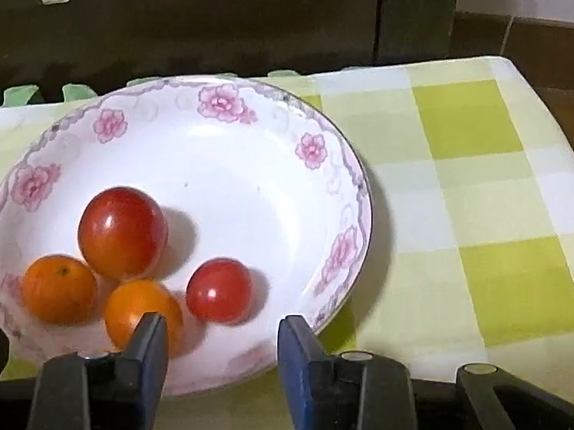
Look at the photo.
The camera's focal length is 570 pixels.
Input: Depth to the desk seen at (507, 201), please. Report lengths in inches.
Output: 10.8 in
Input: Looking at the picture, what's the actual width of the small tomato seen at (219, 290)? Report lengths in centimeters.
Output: 3.0 cm
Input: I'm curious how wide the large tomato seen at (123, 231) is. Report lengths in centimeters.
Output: 4.1 cm
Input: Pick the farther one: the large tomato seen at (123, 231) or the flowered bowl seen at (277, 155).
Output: the flowered bowl
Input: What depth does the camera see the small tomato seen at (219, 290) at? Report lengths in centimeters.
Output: 23.7 cm
